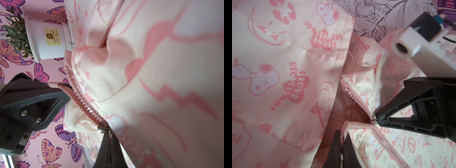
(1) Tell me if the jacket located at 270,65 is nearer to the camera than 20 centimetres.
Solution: yes
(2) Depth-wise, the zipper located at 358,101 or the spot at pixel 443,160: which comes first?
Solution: the zipper located at 358,101
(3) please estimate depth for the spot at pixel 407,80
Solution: around 14.4 centimetres
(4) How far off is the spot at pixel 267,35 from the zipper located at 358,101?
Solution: around 12.9 centimetres
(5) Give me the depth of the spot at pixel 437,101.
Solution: around 11.2 centimetres
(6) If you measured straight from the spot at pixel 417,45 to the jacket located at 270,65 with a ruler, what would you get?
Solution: around 17.5 centimetres
